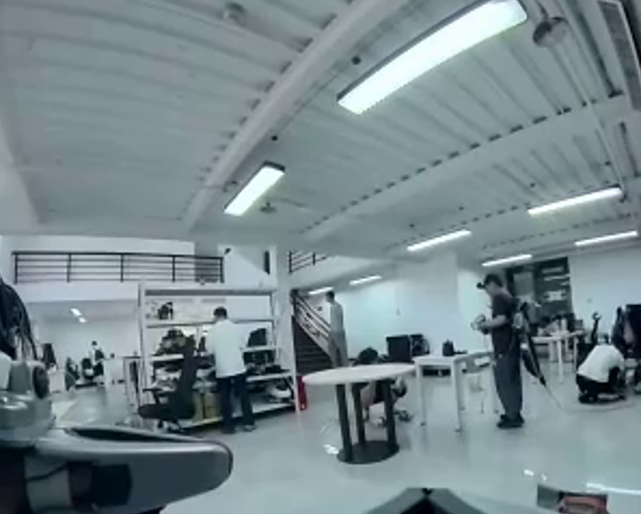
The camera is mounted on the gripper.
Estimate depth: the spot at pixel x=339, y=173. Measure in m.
3.75 metres
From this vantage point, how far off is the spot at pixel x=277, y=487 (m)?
2.08 metres
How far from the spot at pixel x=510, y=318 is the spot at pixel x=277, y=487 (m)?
2.41 metres
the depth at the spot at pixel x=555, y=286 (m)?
4.21 metres
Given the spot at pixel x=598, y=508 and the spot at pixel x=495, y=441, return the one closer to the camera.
the spot at pixel x=598, y=508
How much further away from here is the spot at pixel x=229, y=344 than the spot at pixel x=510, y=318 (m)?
1.32 metres
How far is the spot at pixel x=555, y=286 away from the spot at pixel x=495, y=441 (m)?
3.25 metres
